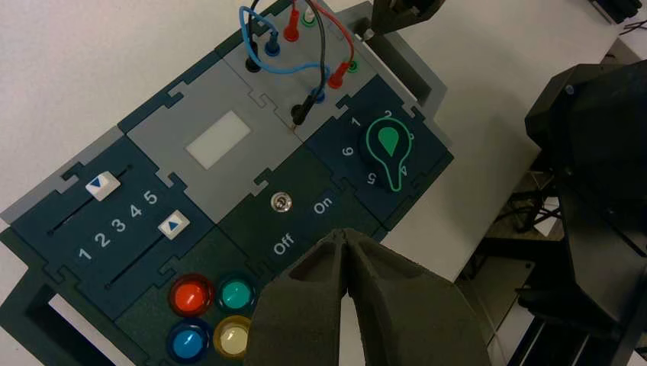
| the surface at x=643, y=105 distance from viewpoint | 268 millimeters. |
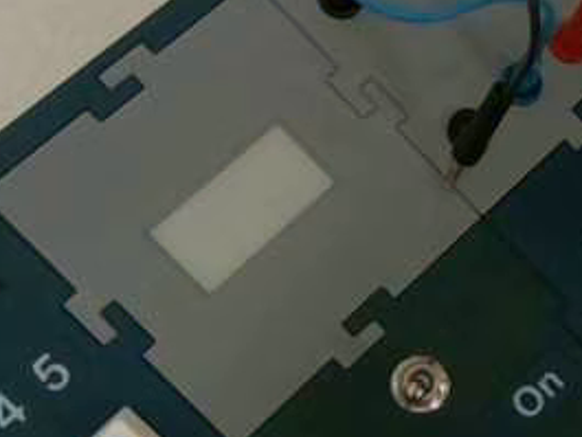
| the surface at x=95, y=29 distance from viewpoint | 402 millimeters. |
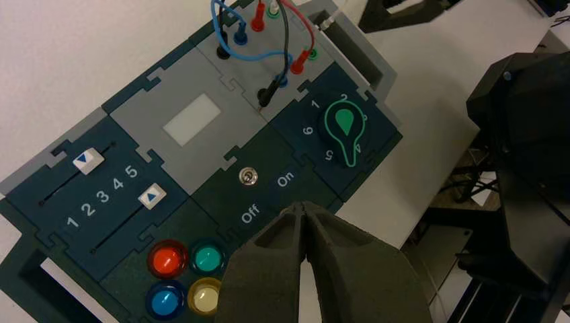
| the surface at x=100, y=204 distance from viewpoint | 244 millimeters. |
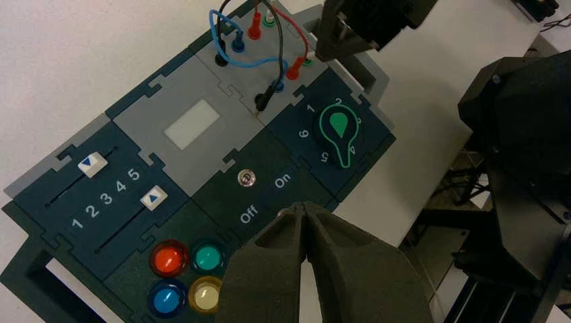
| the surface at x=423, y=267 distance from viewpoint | 558 millimeters. |
